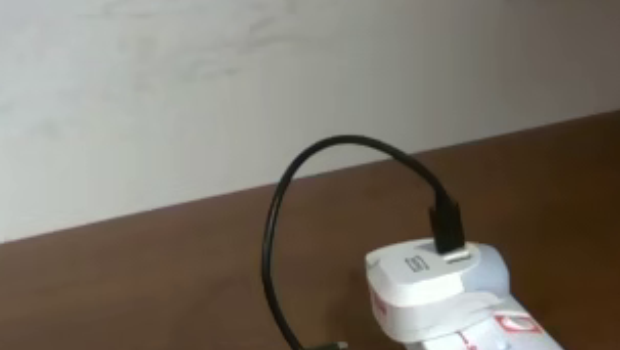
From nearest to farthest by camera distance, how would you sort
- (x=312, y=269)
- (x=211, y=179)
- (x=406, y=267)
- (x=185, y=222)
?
(x=406, y=267)
(x=312, y=269)
(x=185, y=222)
(x=211, y=179)

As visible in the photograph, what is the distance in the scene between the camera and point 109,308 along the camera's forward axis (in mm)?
472

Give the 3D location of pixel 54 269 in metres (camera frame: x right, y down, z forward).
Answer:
(-0.218, 0.079, 0.537)

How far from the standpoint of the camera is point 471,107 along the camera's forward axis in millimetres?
675

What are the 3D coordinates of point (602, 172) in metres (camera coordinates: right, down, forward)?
(0.237, 0.001, 0.588)

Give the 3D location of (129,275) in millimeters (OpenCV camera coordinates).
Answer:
(-145, 80, 516)

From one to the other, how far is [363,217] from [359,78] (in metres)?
0.143

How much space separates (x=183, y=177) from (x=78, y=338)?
21.9cm

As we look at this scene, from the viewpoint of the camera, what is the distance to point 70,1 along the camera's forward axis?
54.4 cm

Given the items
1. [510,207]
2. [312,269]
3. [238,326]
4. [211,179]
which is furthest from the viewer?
[211,179]

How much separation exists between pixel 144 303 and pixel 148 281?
31 mm

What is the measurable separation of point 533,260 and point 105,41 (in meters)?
0.378

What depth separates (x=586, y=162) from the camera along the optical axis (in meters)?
0.609

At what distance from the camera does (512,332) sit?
0.358 m

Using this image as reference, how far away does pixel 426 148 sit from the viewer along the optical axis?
67.8 centimetres

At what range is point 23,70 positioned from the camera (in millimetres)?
551

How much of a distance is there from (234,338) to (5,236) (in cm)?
30.1

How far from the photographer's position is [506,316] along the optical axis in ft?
1.205

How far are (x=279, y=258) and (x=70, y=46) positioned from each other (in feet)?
0.833

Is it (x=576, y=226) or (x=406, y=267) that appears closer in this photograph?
(x=406, y=267)

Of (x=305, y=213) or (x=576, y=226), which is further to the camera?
(x=305, y=213)

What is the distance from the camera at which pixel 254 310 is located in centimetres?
45.1

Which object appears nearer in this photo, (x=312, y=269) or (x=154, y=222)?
(x=312, y=269)
